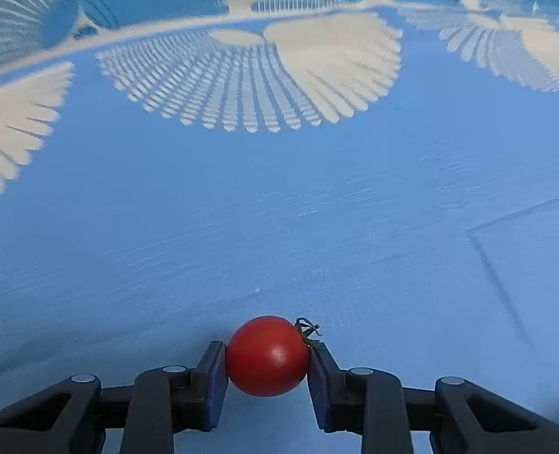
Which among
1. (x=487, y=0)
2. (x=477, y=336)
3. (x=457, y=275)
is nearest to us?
(x=477, y=336)

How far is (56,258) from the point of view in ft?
0.731

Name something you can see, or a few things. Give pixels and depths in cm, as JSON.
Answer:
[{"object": "blue cloth", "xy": [338, 225], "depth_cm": 24.8}, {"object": "red cherry tomato", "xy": [268, 355], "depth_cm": 13.5}]

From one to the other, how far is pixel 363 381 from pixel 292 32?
1.097 ft

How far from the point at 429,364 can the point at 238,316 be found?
0.346ft

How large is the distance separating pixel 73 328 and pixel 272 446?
12.2 cm

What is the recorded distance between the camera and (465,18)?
0.410 meters

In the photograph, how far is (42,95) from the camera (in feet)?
0.964

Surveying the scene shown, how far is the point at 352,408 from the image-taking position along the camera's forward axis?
0.097 m

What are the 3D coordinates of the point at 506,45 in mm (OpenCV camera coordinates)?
(257, -210, 392)

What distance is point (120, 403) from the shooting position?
89 millimetres

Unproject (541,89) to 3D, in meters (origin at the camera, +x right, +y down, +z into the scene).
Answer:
(0.273, -0.146, 0.356)

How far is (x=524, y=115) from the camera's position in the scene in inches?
12.88

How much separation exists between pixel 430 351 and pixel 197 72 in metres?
0.265

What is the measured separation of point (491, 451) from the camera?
0.195 ft

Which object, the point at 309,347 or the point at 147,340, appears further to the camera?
the point at 147,340

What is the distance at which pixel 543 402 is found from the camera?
190 mm

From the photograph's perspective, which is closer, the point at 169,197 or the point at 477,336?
the point at 477,336
